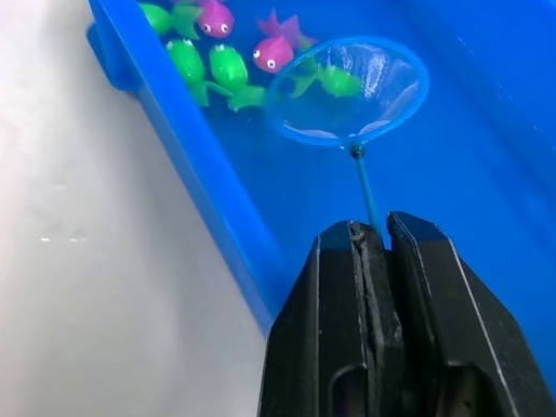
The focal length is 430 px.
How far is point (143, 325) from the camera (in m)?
0.169
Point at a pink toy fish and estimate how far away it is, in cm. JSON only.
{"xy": [216, 21], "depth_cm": 21.1}
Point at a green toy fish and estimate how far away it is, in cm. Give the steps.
Position in the image: (228, 67)
Edges: (209, 56), (259, 106)
Size in the image = √((259 - 209)² + (106 - 56)²) = 71 px
Real size ≈ 3.3 cm
Depth = focal length × real size / size in the image = 430 × 3.3 / 71 = 20.0 cm
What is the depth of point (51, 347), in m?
0.159
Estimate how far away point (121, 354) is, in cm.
16.3
